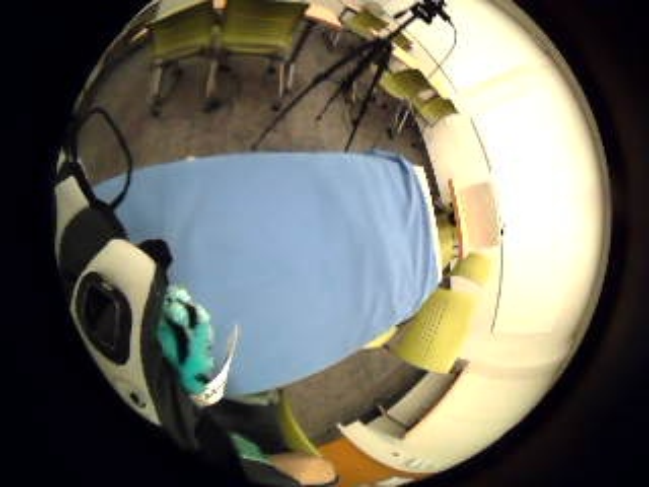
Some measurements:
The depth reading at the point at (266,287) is 221mm.
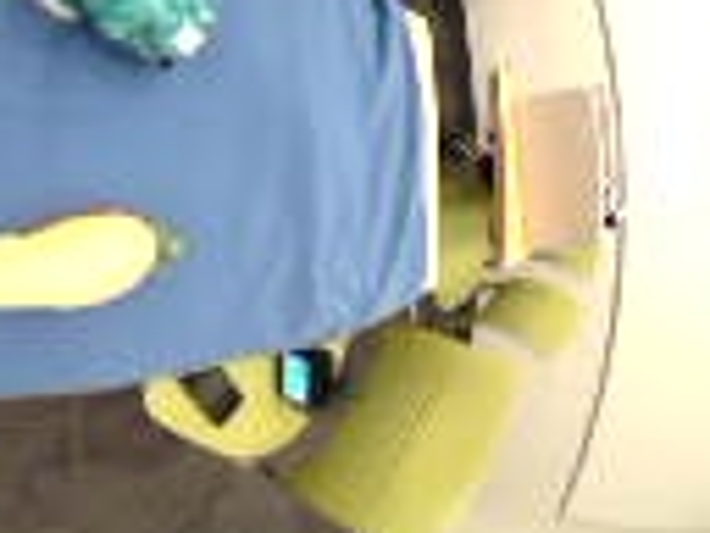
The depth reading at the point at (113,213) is 282mm.
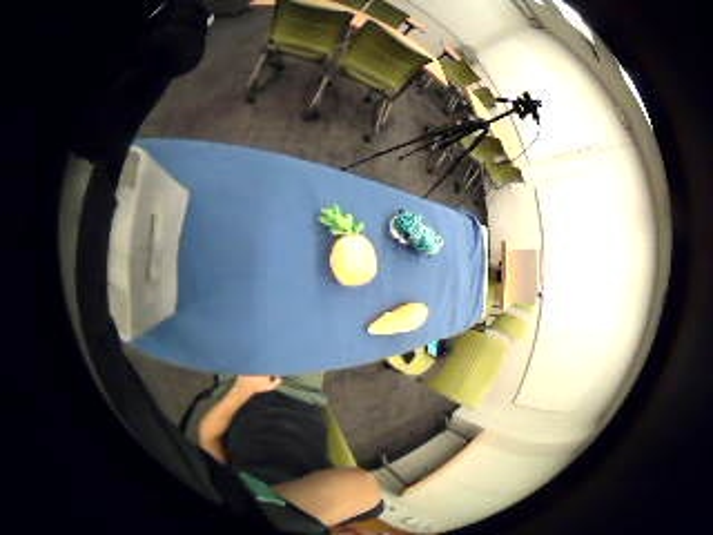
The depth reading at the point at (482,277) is 685mm.
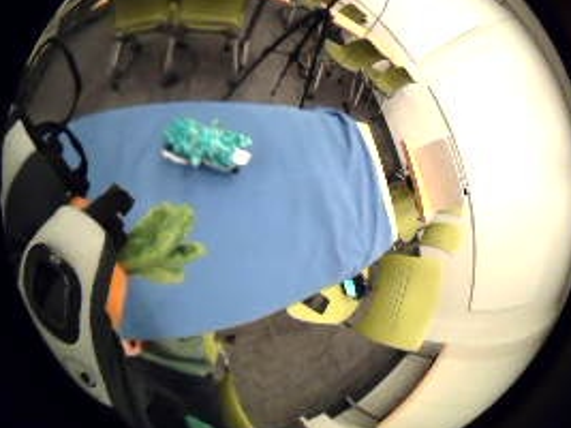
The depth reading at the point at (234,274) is 282mm.
